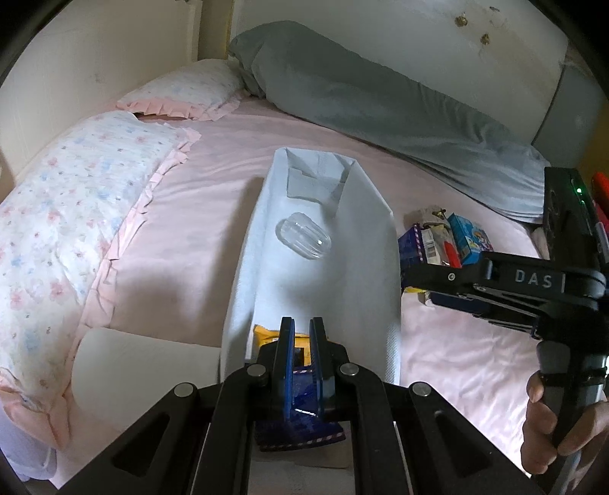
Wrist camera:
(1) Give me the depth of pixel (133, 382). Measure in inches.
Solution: 5.6 inches
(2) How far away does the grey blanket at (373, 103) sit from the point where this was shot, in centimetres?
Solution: 50.7 centimetres
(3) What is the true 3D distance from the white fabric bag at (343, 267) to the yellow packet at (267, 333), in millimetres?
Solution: 131 millimetres
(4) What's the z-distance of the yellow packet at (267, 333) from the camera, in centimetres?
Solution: 22.8 centimetres
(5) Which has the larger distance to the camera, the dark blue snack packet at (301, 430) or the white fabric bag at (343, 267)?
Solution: the white fabric bag
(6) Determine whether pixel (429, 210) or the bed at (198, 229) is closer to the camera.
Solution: the bed at (198, 229)
